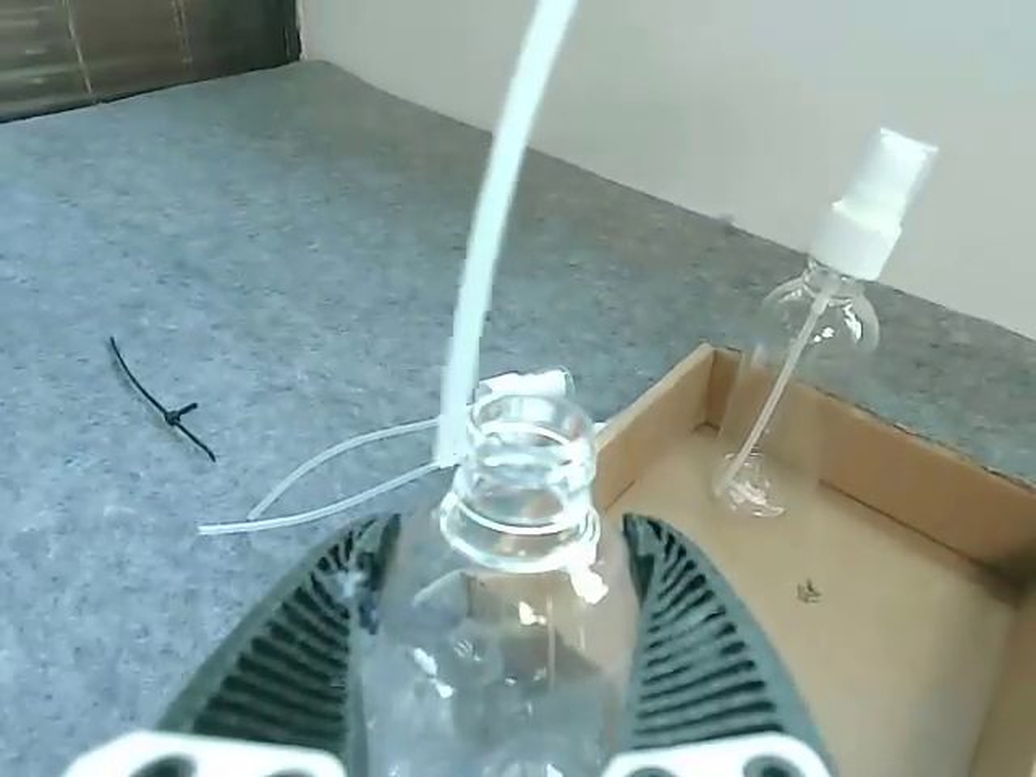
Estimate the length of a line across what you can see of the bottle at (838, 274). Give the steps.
Actual size ~ 14.7 cm
Edge pixels: (745, 514), (894, 132)
Apparent size = sqrt((894 - 745)**2 + (514 - 132)**2) = 410 px
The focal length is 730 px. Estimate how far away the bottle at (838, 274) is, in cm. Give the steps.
Depth = focal length * actual size / apparent size = 730 * 14.7 / 410 = 26.2 cm
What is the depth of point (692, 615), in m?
0.10
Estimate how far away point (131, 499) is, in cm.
27.9
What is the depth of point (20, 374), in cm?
33.0
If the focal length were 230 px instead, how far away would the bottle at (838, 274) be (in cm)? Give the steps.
Depth = focal length * actual size / apparent size = 230 * 14.7 / 410 = 8.2 cm
